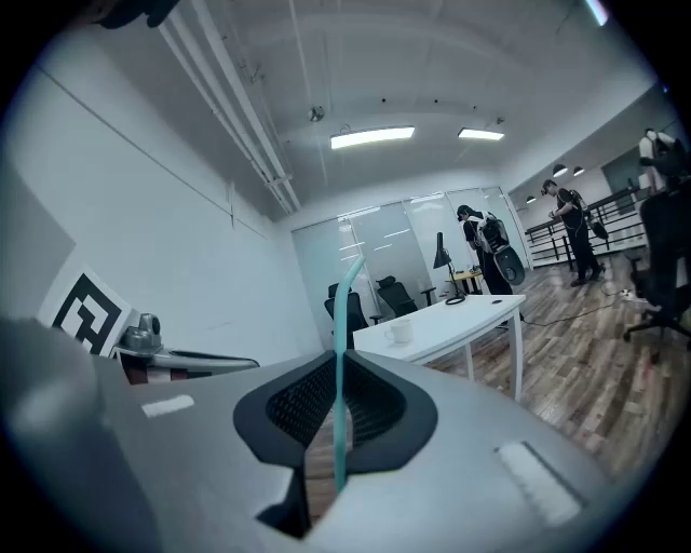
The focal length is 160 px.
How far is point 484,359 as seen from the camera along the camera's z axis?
46.24 inches

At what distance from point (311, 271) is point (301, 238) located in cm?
62.9

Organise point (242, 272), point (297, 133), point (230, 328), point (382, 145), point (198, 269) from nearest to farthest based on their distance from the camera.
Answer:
1. point (198, 269)
2. point (230, 328)
3. point (242, 272)
4. point (297, 133)
5. point (382, 145)

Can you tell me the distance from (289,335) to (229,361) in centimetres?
224.6

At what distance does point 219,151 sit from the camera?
4.467 feet

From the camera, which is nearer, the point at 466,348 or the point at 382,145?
the point at 466,348

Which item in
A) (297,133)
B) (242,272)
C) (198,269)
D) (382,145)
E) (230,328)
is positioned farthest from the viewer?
(382,145)

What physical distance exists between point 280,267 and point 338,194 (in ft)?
5.48

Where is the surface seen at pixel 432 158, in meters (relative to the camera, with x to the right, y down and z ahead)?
(1.922, -2.509, 2.872)

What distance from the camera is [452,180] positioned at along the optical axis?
9.314ft

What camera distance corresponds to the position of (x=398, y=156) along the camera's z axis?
9.405ft

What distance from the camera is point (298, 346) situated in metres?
2.25

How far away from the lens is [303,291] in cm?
269.9

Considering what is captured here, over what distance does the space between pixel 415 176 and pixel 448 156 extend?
1207mm

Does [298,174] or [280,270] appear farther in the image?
[298,174]

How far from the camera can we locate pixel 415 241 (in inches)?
107.86

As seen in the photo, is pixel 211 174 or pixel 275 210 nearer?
pixel 211 174

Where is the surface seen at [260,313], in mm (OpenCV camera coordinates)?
(-918, 448, 1648)

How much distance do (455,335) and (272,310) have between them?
1.91 metres

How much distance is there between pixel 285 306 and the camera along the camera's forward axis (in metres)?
2.29

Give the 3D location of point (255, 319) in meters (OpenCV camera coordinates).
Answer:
(-0.911, 0.473, 1.516)

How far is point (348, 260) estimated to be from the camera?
2751 millimetres

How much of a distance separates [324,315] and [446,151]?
441.5 centimetres
